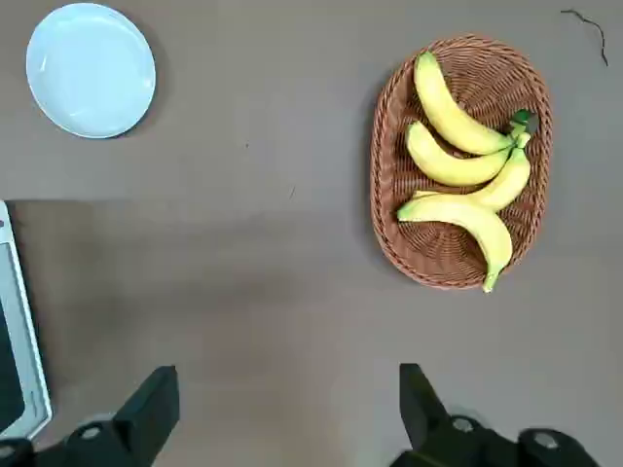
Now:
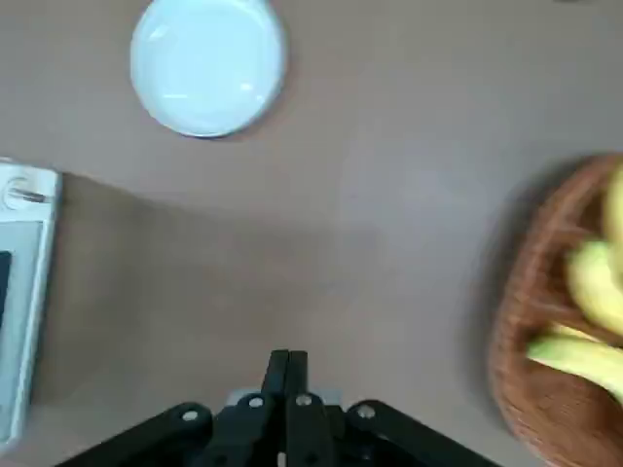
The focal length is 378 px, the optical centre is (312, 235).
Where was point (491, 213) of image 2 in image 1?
[346, 127]
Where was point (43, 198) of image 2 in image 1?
[3, 223]
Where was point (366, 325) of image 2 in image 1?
[285, 239]
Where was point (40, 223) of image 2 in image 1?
[6, 244]
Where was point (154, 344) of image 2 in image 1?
[133, 311]
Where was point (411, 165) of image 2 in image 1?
[277, 110]
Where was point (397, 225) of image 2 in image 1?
[282, 158]
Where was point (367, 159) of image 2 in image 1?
[244, 115]
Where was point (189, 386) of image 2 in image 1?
[172, 332]
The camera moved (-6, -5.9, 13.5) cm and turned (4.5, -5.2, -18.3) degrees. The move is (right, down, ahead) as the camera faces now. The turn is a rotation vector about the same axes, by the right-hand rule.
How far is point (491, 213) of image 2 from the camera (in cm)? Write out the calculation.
Same point in image 1: (346, 127)
Lens distortion: small
Without the rotation = (346, 127) rotated by (-4.5, 5.2, 18.3) degrees = (407, 178)
Disparity in x = 407 - 491 = -84 px
Pixels from centre = 407 - 312 = 95 px
Depth = (focal length * move right - pixels from centre * move ahead) / disparity = (378 * (-6) - 95 * 13.5) / (-84) = (-2268 - 1282.5) / (-84) = -3550.5 / (-84) = 42.3 cm
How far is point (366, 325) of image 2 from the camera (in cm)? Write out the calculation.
Same point in image 1: (285, 239)
Lens distortion: small
Without the rotation = (285, 239) rotated by (-4.5, 5.2, 18.3) degrees = (314, 265)
Disparity in y = 265 - 325 = -60 px
Pixels from centre = 265 - 235 = 30 px
Depth = (focal length * move down - pixels from centre * move ahead) / disparity = (378 * (-5.9) - 30 * 13.5) / (-60) = (-2230.2 - 405) / (-60) = -2635.2 / (-60) = 43.9 cm
